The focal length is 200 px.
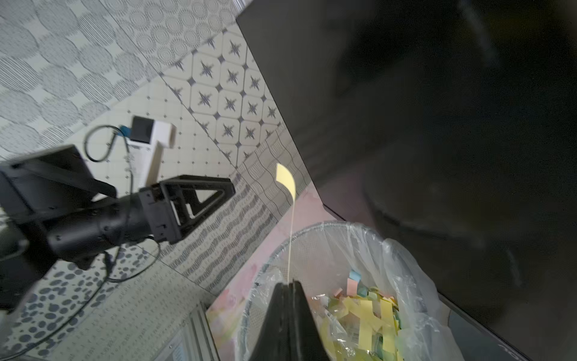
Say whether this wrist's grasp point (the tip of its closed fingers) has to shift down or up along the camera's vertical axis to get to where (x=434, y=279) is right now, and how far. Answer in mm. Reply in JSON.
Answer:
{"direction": "down", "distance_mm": 68}

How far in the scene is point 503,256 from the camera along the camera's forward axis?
146 millimetres

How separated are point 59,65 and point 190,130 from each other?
289 millimetres

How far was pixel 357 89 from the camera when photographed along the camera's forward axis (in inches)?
6.48

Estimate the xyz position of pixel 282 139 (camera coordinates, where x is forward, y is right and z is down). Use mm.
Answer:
(810, -11, -138)

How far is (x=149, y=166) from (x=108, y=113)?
0.393 metres

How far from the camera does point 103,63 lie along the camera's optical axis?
1.584ft

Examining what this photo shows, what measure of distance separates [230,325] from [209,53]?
2.525ft

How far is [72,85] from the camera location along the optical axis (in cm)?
46.0

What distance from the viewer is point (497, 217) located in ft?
0.432

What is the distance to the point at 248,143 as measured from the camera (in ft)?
2.398

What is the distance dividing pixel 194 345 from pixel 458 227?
769 mm

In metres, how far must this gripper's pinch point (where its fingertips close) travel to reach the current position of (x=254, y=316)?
0.251

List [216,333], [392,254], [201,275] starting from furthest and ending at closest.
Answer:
[201,275] > [216,333] > [392,254]

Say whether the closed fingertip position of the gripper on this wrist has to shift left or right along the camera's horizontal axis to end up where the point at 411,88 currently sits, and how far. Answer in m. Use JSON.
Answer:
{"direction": "right", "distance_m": 0.079}

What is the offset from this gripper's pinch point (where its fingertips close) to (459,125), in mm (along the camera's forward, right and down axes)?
(22, 100, -78)

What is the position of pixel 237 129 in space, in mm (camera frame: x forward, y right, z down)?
(701, -166, -152)

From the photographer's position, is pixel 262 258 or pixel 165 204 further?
pixel 262 258

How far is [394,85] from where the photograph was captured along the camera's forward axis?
0.136 m

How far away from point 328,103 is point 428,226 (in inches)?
5.92

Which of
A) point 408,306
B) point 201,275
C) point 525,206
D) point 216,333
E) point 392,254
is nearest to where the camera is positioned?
point 525,206

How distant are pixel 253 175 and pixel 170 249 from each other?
35.3cm

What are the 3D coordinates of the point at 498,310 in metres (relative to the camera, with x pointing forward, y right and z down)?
(0.185, 0.196, 0.115)

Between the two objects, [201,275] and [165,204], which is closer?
[165,204]

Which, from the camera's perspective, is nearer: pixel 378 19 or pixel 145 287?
pixel 378 19

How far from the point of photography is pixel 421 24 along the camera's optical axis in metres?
0.103

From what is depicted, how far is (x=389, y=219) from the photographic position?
0.819 feet
